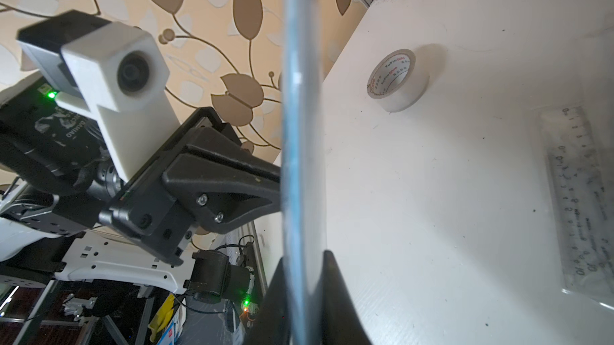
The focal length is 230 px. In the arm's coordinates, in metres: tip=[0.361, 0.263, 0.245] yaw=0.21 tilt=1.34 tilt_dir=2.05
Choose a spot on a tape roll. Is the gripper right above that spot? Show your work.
Tape roll: at (390, 73)
Spot straight below the gripper: (493, 323)
Error right in the picture ≈ 0.011 m, after correcting for the viewing angle (in raw pixels, the point is left of the landing spot)
Error up in the picture ≈ 0.361 m
Picture right, in the arm's axes = (cos(yaw), sin(yaw)) = (cos(0.21), sin(0.21)) = (0.978, 0.208)
Picture up, in the arm's axes = (-sin(yaw), cos(yaw)) = (-0.208, 0.978)
Move = error right · picture right + error up · picture up = 0.011 · (0.978, 0.208) + 0.361 · (-0.208, 0.978) = (-0.064, 0.355) m
Goal = tip + move = (0.361, 0.263) + (-0.064, 0.355) = (0.297, 0.618) m
Length of the move = √((-0.064)² + 0.355²) = 0.361 m
Lined up (within 0.02 m)? 0.361 ≥ 0.02, so no
